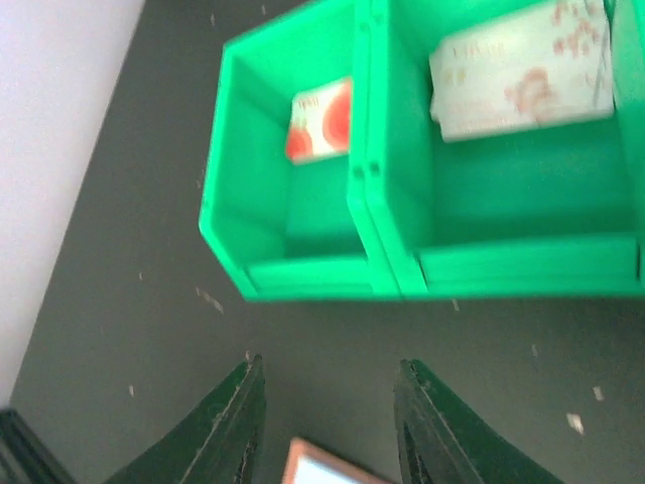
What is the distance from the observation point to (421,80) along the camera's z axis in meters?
0.24

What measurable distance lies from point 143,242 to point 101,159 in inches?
7.24

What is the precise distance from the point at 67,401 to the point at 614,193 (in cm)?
53.7

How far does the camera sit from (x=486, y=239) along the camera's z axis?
0.23 m

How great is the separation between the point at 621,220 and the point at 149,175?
43.6cm

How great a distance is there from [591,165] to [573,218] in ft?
0.10

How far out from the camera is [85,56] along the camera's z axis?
575mm

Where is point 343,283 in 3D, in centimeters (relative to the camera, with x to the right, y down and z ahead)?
(1.5, 2.4, 23.7)

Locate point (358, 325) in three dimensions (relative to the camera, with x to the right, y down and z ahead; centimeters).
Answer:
(2.7, 5.5, 26.6)

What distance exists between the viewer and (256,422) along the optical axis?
0.291ft

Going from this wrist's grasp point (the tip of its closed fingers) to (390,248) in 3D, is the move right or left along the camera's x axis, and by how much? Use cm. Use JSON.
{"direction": "right", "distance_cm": 3.4}

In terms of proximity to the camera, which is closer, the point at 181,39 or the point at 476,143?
the point at 476,143

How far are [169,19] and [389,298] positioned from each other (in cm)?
48.5

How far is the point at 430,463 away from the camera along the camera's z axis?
0.07 meters

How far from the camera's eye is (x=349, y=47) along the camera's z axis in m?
0.27

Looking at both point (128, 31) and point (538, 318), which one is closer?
point (538, 318)

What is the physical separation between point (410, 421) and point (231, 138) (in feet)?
0.77

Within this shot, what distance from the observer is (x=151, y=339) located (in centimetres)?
38.3

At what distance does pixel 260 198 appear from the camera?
29.3 centimetres

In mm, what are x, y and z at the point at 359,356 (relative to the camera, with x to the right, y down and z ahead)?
(27, 75, 260)

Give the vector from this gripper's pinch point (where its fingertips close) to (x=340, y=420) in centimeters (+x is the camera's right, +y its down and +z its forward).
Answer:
(1.1, 8.3, 16.1)

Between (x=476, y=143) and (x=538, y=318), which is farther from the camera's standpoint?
(x=476, y=143)

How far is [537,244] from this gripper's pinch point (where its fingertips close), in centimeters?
12.7

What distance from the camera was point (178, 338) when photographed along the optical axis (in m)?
0.36

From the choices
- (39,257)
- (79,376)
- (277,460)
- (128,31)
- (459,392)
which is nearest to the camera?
(459,392)

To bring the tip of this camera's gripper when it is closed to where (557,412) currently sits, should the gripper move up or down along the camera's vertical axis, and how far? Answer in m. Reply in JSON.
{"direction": "down", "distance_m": 0.052}

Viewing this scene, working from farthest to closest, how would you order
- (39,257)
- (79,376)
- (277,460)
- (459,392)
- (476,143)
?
(39,257)
(79,376)
(277,460)
(476,143)
(459,392)
